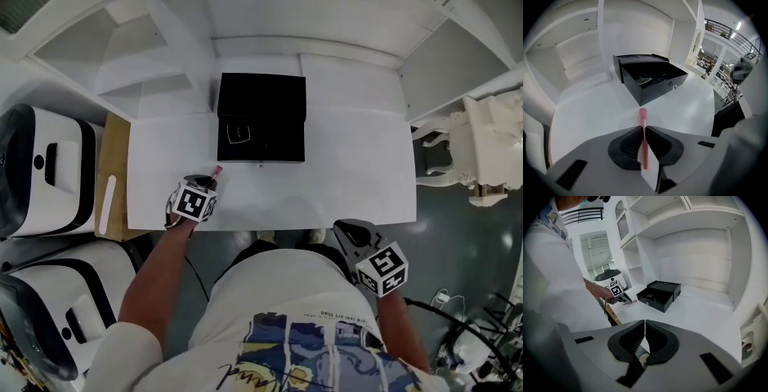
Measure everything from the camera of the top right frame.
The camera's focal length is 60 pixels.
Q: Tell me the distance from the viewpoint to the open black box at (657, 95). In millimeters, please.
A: About 149 mm from the camera.
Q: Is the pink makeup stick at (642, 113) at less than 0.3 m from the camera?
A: Yes
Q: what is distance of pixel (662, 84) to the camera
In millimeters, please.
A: I'd estimate 125 mm.
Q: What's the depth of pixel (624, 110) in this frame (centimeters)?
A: 12.6 cm from the camera.
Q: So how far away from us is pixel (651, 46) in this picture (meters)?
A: 0.408 m from the camera.
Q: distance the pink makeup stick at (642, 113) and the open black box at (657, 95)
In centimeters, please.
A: Just about 6.1 cm.
